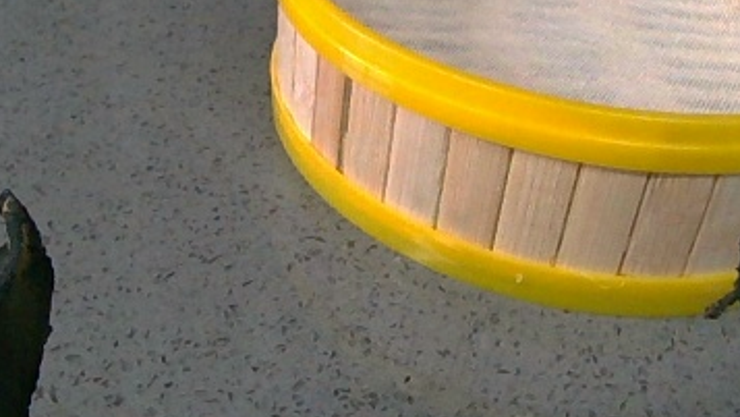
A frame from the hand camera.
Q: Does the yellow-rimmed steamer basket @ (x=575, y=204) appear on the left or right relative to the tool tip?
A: Right
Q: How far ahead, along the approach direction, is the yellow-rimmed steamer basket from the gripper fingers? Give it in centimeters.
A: 9.6cm
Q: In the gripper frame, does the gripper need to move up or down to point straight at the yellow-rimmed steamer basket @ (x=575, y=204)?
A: Down
